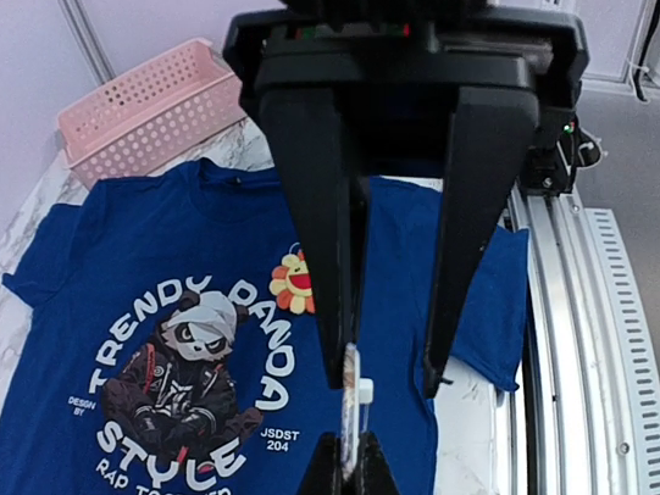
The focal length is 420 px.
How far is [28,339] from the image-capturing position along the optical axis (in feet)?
1.325

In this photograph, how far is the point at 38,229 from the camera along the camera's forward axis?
0.515 m

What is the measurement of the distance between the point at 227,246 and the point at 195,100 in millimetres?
227

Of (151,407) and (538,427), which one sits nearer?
(538,427)

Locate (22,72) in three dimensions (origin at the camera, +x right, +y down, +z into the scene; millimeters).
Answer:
(-533, -294, 537)

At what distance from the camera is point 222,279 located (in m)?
0.418

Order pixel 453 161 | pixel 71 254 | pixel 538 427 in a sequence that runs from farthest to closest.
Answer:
pixel 71 254, pixel 538 427, pixel 453 161

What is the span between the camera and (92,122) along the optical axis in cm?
62.6

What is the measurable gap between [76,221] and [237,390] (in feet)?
1.184

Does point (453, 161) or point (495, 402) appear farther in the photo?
point (495, 402)

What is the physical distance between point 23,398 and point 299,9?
0.484 meters

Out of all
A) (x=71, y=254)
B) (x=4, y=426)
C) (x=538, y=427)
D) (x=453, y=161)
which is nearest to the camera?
(x=453, y=161)

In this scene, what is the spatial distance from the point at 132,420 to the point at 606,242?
20.74 inches

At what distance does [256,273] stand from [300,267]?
0.051m

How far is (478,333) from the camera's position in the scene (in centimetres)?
34.1

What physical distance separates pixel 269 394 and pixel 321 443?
268 millimetres

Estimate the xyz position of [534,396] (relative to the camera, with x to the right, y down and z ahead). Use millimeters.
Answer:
(179, 133, 320)

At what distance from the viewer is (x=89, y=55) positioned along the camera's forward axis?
2.247 ft

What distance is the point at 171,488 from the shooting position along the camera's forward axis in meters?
0.296

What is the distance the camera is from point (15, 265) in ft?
1.611

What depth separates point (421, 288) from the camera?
37.4cm

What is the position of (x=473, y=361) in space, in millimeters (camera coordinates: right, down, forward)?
(119, 95, 322)
